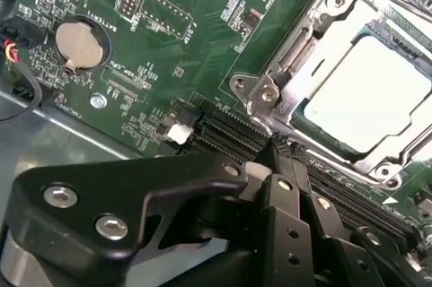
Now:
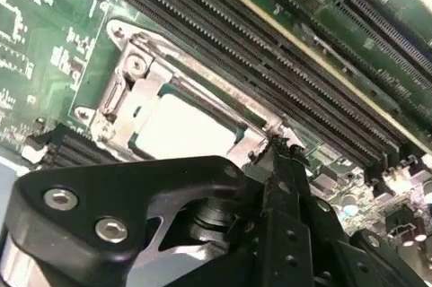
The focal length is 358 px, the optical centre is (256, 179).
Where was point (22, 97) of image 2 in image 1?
[169, 70]
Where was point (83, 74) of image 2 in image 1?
[255, 31]
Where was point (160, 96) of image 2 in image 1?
[355, 41]
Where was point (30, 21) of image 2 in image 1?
out of view
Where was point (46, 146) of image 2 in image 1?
[194, 125]
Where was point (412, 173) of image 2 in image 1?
out of view
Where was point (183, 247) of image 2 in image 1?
on the gripper
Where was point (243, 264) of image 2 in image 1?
on the gripper
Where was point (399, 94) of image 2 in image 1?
out of view
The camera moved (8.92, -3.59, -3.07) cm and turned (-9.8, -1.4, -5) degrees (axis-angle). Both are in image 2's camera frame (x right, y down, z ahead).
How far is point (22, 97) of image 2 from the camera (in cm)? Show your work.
In image 1: (169, 70)
Lens distortion: small
With the camera's turn undone = (169, 70) rotated by (9.8, 1.4, 5) degrees = (186, -8)
Shift in x = 186 - 22 = 164 px
Pixels from centre = 186 - 256 = -70 px
Depth = (focal length · move right - pixels from centre · move ahead) / shift = (358 · 8.92 - (-70) · (-3.07)) / 164 = (3193.36 - 214.9) / 164 = 2978.46 / 164 = 18.2 cm
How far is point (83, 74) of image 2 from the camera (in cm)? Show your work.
In image 1: (255, 31)
Lens distortion: small
With the camera's turn undone = (255, 31) rotated by (9.8, 1.4, 5) degrees = (281, -46)
Shift in x = 281 - 83 = 198 px
Pixels from centre = 281 - 256 = 25 px
Depth = (focal length · move right - pixels from centre · move ahead) / shift = (358 · 8.92 - 25 · (-3.07)) / 198 = (3193.36 - (-76.75)) / 198 = 3270.11 / 198 = 16.5 cm
